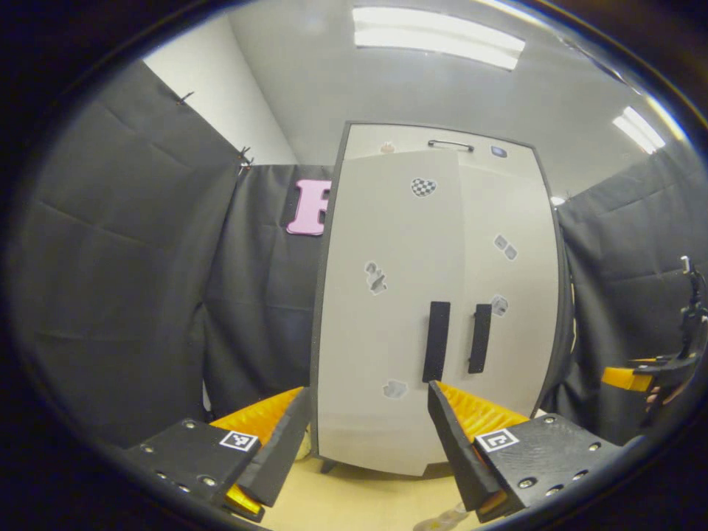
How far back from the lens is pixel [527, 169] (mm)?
461 millimetres

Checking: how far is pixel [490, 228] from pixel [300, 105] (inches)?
91.2 inches

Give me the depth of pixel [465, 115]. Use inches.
64.3 inches

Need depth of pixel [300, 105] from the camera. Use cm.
176.7 centimetres

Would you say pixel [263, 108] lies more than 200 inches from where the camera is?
No

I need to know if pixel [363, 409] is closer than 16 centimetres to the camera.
No

